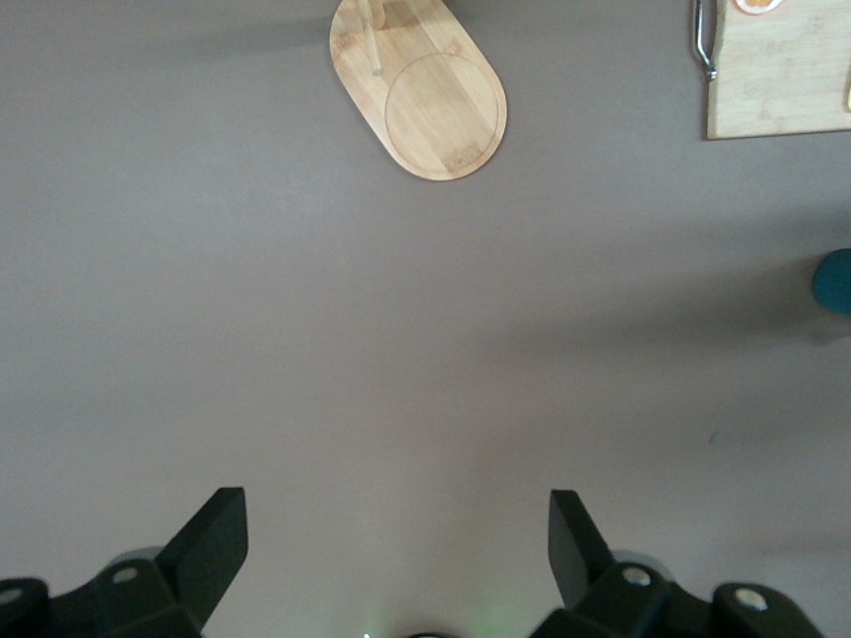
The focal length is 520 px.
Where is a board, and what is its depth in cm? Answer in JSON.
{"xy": [418, 79], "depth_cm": 53.4}
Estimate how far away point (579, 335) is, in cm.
60.2
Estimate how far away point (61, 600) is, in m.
0.105
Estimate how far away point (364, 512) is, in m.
0.653
